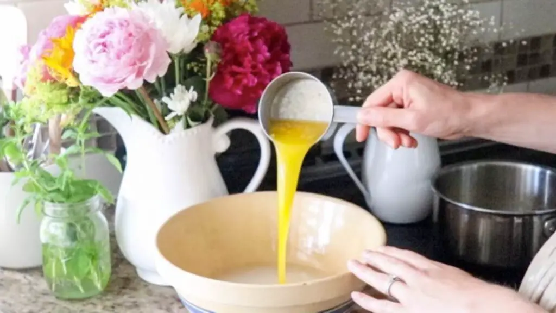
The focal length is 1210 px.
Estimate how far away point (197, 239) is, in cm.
156.1
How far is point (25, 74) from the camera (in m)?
1.507
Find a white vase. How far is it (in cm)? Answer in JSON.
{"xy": [169, 179], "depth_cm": 153.3}
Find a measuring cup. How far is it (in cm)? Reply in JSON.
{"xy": [302, 102], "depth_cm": 154.0}
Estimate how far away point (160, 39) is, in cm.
142.2
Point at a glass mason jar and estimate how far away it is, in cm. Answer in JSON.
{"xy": [75, 249], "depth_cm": 151.0}
